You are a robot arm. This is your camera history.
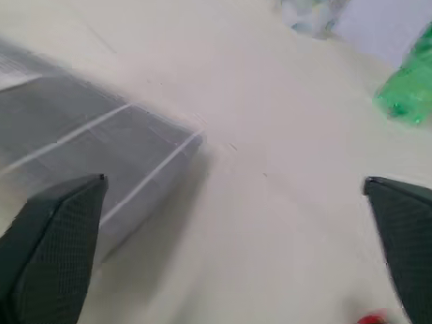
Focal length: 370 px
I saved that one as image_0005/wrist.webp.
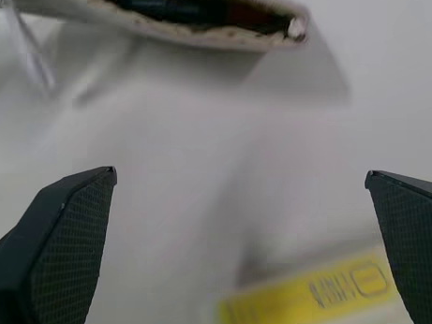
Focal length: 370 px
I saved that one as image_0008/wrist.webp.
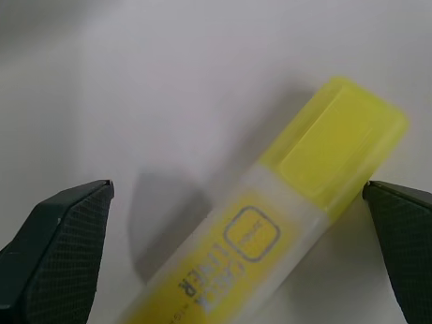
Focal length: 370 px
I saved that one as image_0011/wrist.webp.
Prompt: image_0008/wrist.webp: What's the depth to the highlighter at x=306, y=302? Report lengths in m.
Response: 0.139 m

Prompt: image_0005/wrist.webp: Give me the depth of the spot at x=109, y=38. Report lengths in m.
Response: 0.317 m

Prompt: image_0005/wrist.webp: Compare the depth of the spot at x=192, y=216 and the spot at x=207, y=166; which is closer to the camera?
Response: the spot at x=192, y=216

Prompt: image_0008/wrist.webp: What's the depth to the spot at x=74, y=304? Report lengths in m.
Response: 0.071 m

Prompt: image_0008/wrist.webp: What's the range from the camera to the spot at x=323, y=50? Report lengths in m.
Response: 0.229 m

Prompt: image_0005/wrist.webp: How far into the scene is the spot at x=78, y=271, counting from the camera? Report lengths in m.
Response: 0.080 m

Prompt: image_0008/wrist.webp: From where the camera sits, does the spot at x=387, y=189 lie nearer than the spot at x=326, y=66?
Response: yes

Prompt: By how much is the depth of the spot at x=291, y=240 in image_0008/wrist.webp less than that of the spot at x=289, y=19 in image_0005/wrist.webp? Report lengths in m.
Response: 0.369 m

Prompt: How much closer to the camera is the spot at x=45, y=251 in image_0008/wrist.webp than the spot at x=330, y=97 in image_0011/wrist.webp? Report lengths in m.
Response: 0.038 m

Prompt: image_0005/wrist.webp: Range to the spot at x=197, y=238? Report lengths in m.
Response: 0.187 m

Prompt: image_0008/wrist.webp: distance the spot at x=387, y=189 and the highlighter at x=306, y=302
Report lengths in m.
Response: 0.065 m

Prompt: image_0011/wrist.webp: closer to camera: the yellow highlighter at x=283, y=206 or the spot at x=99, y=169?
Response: the yellow highlighter at x=283, y=206

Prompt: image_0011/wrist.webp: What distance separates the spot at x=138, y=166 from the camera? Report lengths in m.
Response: 0.114 m

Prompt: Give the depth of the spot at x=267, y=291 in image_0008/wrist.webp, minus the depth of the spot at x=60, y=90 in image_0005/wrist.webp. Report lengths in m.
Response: -0.061 m

